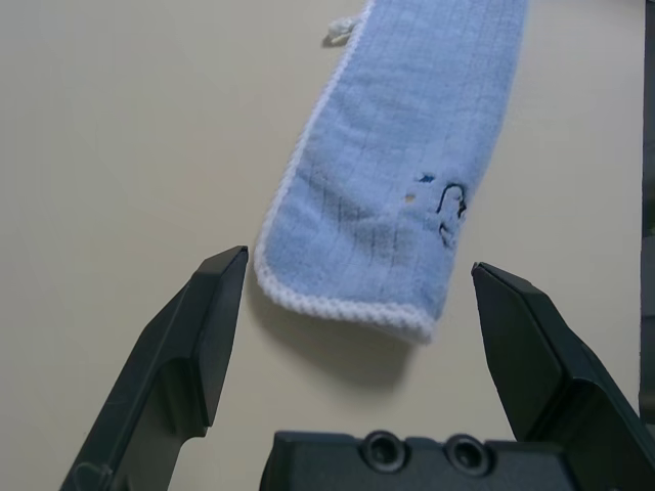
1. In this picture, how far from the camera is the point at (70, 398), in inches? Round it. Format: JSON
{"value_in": 8}
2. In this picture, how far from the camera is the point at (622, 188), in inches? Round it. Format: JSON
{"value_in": 9}
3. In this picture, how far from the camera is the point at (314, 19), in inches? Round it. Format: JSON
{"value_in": 13}
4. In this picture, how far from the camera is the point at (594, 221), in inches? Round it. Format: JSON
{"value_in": 9}
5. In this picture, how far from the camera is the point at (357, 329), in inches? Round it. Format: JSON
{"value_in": 9}
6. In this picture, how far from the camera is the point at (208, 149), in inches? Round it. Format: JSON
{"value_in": 11}
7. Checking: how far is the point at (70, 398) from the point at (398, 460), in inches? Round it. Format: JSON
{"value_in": 8}
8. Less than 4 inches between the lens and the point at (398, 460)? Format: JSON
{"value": true}
